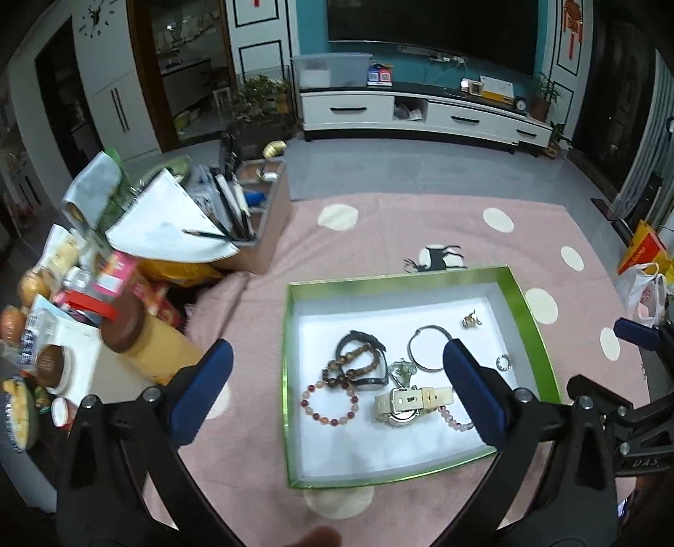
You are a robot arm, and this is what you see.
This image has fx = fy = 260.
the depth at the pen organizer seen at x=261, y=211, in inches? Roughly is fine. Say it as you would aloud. Fourteen inches.
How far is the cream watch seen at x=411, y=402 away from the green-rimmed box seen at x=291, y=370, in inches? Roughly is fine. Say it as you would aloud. Five inches.
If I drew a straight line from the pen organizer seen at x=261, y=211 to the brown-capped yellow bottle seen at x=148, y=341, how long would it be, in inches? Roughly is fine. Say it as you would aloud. Nine inches.
